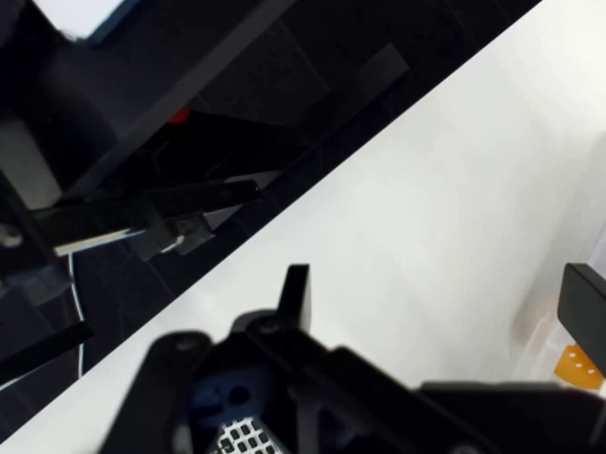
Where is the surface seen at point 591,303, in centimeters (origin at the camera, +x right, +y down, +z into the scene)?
(8.6, 2.3, 13.0)

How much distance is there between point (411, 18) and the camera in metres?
0.948

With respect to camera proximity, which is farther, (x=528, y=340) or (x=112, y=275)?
(x=112, y=275)

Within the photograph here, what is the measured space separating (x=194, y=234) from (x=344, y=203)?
0.103m

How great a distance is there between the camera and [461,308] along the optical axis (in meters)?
0.302

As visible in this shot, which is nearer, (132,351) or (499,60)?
(499,60)

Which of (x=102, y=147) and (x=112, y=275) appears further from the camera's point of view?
(x=112, y=275)

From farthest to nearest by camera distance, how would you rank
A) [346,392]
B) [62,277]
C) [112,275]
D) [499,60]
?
[112,275] > [499,60] > [62,277] > [346,392]

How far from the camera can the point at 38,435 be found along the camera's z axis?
15.50 inches

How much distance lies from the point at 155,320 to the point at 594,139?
327 mm

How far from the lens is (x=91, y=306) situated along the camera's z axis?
1268 mm

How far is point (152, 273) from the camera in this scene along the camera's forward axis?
121.6 cm

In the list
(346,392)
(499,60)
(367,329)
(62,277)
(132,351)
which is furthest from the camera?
(132,351)

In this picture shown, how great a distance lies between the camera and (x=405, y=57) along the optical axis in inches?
37.83

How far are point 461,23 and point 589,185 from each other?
77.5 cm

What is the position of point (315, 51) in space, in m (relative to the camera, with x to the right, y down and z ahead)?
(0.029, -0.381, 1.005)

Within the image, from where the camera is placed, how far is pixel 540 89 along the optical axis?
27.5cm

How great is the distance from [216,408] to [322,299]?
0.211 m

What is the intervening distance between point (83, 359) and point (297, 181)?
76.8 centimetres

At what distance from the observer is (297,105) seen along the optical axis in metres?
1.035

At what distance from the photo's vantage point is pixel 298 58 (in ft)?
3.334

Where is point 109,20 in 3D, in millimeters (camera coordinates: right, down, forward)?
(-69, -75, 175)

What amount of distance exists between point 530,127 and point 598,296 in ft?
0.598
